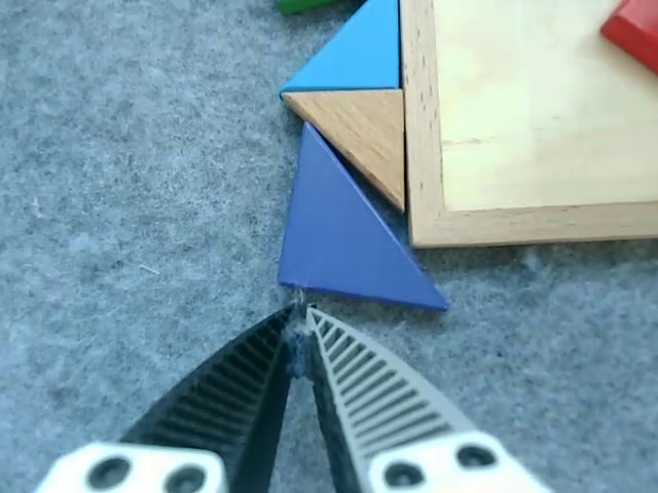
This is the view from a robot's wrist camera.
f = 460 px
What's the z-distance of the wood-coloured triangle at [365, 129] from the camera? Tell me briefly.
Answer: 12.6 cm from the camera.
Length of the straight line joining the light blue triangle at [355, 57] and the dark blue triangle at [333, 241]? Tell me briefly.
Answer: Somewhere around 5.1 cm.
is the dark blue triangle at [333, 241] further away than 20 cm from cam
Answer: nope
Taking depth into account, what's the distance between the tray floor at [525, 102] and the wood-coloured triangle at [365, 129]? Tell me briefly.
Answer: Around 4.6 cm, point to point.
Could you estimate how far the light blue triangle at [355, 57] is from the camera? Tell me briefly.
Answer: It's 12.8 cm away.
